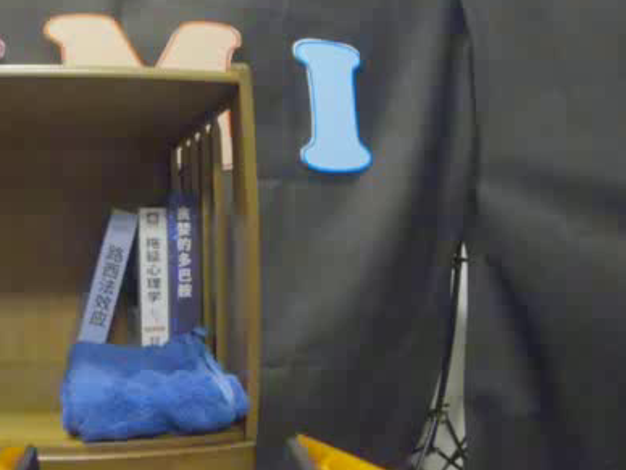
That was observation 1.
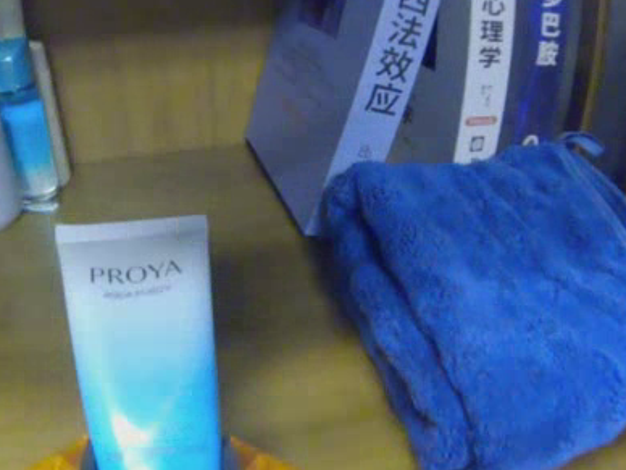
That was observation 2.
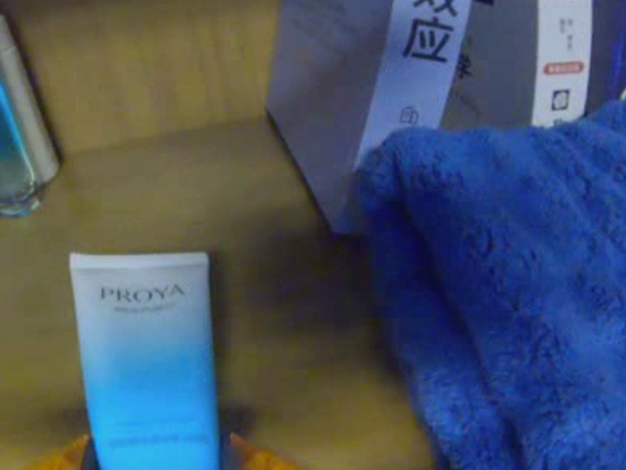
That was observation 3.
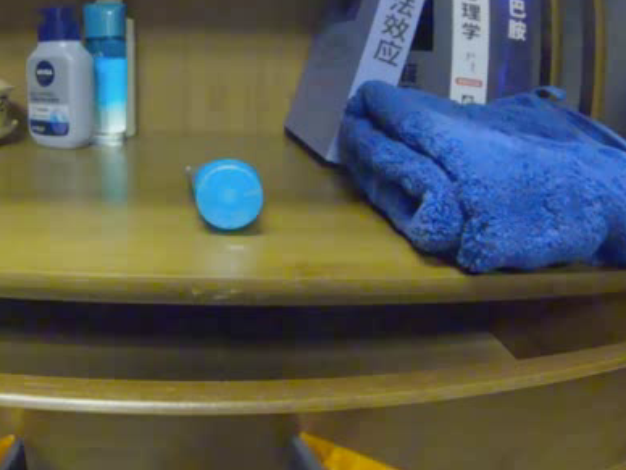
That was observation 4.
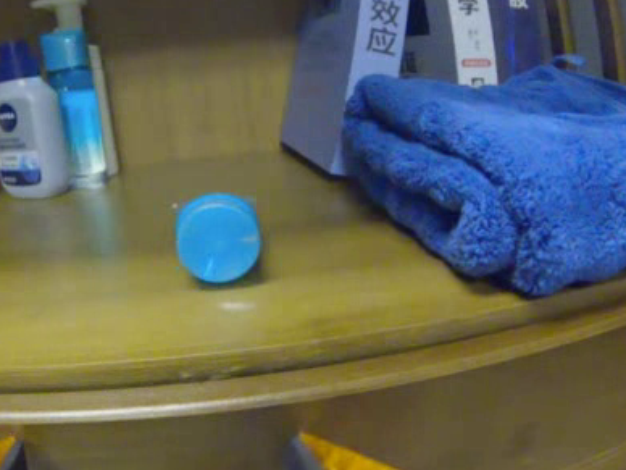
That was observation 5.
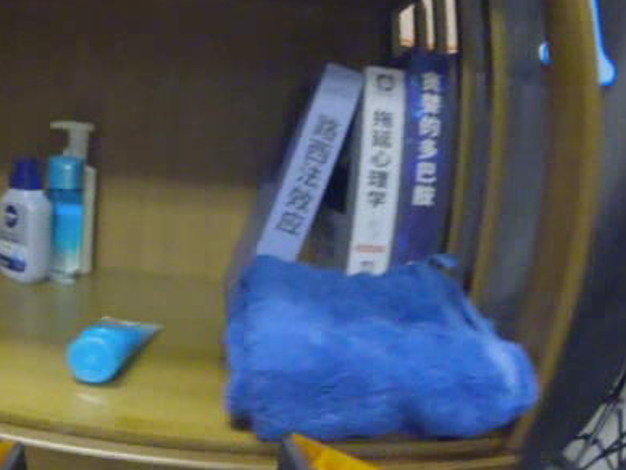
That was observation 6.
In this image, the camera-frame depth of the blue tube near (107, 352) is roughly 29 cm.
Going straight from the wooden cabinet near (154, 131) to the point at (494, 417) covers 48 cm.
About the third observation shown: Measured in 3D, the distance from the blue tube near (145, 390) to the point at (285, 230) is 15 cm.
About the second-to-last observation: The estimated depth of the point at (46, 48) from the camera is 34 cm.
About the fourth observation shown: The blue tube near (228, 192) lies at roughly 24 cm from the camera.
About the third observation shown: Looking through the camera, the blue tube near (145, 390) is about 12 cm away.
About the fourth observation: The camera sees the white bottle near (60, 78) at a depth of 38 cm.
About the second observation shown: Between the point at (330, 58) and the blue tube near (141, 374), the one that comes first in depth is the blue tube near (141, 374).
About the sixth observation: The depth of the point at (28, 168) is 46 cm.
